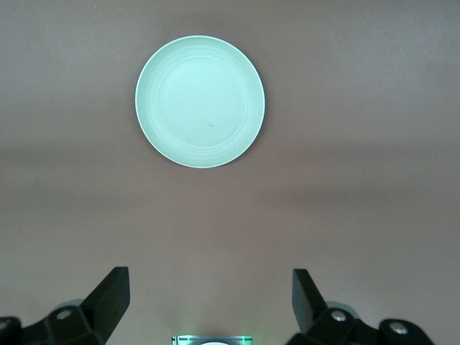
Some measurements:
**Question:** How wide must the gripper open to fit around the plate?
**Answer:** 8.8 inches

**Question:** how far away is the plate from the camera in this shot
**Answer:** 19.7 inches

